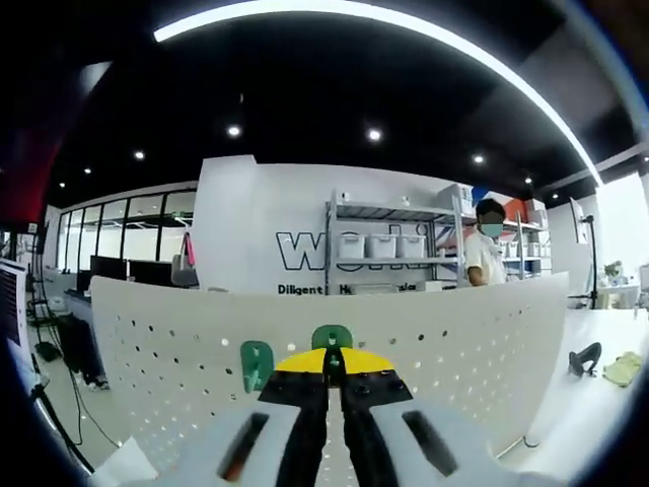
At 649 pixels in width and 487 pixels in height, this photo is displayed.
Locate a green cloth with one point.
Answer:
(622, 367)

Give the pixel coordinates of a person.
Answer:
(487, 254)

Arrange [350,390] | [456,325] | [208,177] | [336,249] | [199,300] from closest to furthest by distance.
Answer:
[350,390] → [199,300] → [456,325] → [336,249] → [208,177]

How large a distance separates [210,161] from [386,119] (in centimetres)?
231.7

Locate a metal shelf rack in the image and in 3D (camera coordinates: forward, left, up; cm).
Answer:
[380,249], at (210.1, -50.4, -0.3)

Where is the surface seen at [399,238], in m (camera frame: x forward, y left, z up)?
(2.139, -0.711, 0.102)

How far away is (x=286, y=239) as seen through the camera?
254.4 cm

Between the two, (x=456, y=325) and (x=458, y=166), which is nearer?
(x=456, y=325)

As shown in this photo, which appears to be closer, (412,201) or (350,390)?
(350,390)

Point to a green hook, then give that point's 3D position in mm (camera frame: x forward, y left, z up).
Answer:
[332,337], at (121, -1, -53)

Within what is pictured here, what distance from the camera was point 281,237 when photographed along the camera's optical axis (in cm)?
253.8

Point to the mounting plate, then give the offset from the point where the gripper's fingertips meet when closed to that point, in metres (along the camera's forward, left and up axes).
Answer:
(456, 340), offset (0.035, -0.119, -0.033)

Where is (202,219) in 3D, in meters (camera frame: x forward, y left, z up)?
(2.247, 1.542, 0.352)

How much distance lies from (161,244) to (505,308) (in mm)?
3950

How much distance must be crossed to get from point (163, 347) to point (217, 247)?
7.987 ft

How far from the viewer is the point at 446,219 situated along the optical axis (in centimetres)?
258.5

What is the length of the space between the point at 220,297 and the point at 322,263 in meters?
2.44

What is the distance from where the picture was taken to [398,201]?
110.37 inches

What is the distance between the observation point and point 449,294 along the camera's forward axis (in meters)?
0.16

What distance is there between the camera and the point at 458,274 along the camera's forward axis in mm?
2101

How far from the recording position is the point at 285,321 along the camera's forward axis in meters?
0.14

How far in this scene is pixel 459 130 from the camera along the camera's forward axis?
84.76 inches
